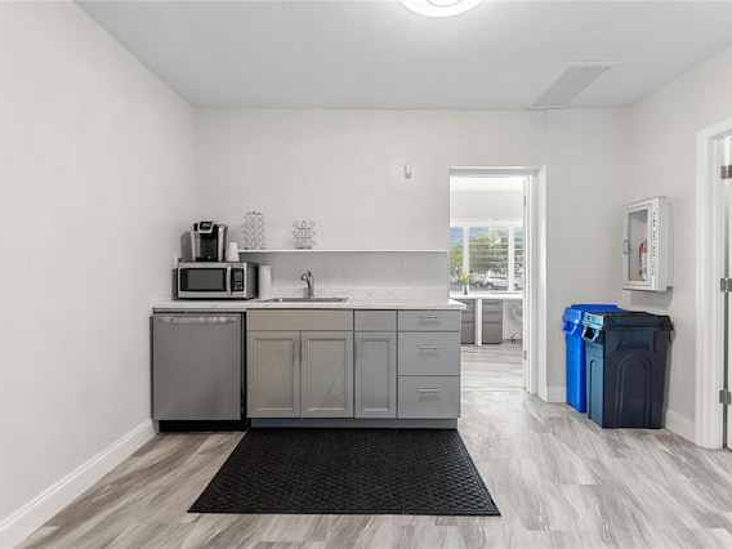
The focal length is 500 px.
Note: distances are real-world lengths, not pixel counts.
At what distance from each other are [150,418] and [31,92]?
7.11 ft

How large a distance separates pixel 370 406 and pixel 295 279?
1324mm

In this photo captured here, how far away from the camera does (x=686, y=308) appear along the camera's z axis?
11.3ft

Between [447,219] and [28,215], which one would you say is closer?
[28,215]

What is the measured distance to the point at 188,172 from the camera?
411 cm

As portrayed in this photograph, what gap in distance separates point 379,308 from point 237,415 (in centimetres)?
124

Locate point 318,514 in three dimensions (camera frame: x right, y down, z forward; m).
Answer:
(-0.22, 1.13, 2.35)

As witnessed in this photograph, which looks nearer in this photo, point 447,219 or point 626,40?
point 626,40

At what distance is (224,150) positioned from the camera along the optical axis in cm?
423

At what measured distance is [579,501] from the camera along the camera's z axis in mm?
2476

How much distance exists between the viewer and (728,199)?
317 cm

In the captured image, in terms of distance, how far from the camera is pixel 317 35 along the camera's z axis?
2855 millimetres

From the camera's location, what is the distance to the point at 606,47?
3.01 meters

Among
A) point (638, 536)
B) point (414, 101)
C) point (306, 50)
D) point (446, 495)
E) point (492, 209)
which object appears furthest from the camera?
point (492, 209)

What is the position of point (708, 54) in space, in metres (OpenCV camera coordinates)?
(2.15, -1.38, 3.15)

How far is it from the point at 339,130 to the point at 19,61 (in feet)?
8.08

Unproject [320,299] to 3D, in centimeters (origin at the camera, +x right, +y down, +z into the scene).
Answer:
(-38, 21, 415)

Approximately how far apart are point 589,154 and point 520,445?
8.30ft

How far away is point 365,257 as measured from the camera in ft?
14.1

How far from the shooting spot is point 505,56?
3.13 metres

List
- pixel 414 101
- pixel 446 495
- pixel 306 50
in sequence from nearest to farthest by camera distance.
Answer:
pixel 446 495 < pixel 306 50 < pixel 414 101

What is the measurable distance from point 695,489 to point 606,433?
2.93 feet

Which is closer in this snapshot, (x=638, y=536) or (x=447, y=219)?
(x=638, y=536)
